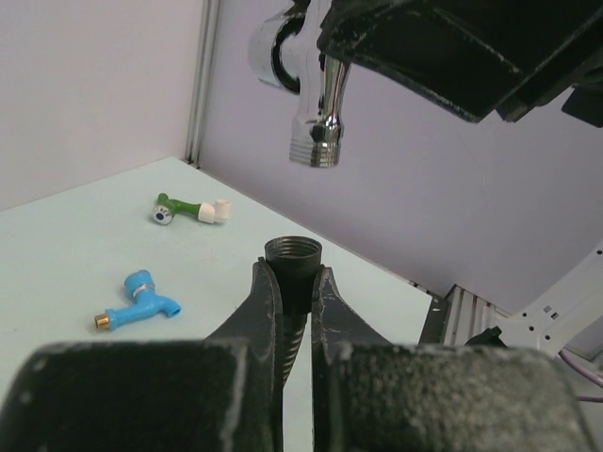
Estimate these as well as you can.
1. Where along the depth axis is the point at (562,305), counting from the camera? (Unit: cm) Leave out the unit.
42.5
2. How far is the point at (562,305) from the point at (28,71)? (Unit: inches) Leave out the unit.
31.2
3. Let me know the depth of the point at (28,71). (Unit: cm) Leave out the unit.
54.4
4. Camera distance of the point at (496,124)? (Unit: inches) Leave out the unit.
25.8
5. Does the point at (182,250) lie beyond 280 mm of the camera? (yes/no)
Yes
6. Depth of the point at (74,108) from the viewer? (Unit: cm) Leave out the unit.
63.4
